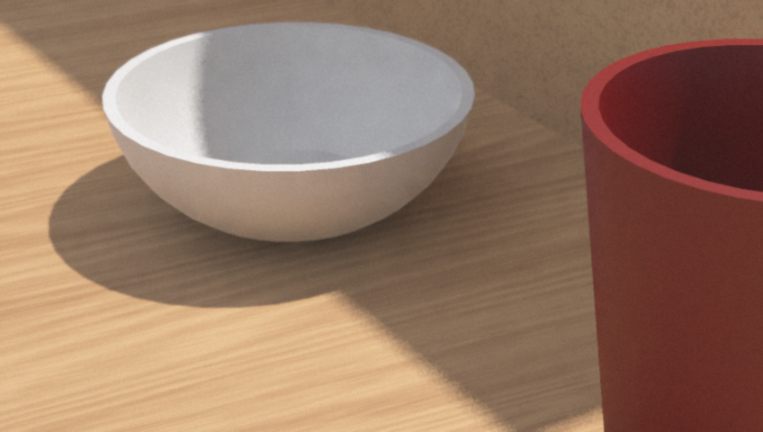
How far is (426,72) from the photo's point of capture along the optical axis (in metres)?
0.418

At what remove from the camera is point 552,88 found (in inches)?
17.50

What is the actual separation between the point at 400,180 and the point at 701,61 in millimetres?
94

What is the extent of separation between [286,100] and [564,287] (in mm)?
102

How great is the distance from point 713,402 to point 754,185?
0.056 m

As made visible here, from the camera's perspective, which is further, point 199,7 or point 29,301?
point 199,7

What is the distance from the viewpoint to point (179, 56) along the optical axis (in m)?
0.422

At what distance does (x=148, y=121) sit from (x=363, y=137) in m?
0.057

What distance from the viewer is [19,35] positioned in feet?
1.677

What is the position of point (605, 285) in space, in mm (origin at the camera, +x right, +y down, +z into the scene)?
(38, 12, 273)

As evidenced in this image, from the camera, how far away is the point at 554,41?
17.26 inches

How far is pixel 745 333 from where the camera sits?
0.835ft

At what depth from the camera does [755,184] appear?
304mm

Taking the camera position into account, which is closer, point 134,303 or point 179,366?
point 179,366

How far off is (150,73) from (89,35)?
104 mm

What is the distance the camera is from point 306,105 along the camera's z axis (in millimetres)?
434

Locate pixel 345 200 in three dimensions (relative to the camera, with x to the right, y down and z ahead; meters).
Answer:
(-0.008, -0.004, 0.366)

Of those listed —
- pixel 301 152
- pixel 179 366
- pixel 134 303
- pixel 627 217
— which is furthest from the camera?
pixel 301 152

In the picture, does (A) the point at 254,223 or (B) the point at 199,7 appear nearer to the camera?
(A) the point at 254,223

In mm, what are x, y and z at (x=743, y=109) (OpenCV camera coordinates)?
(66, -20, 299)

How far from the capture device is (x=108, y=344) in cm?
35.2

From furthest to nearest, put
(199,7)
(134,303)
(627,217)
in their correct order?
(199,7) → (134,303) → (627,217)

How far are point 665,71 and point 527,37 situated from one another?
158 millimetres
